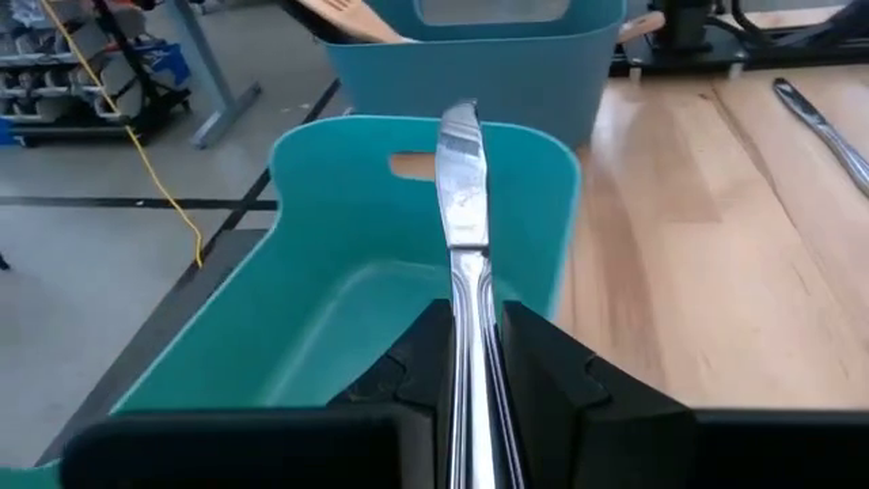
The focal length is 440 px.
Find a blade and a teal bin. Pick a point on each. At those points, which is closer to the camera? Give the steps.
Blade: at (463, 192), depth ≈ 13.5 cm
Teal bin: at (530, 67), depth ≈ 35.3 cm
Comparison: 13.5 < 35.3
Closer: blade
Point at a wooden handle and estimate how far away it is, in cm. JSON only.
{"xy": [646, 22], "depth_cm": 39.4}
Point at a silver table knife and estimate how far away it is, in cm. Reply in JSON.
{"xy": [484, 450], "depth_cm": 8.2}
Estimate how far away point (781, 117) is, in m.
0.421
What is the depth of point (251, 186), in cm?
207.0
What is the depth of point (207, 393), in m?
0.237
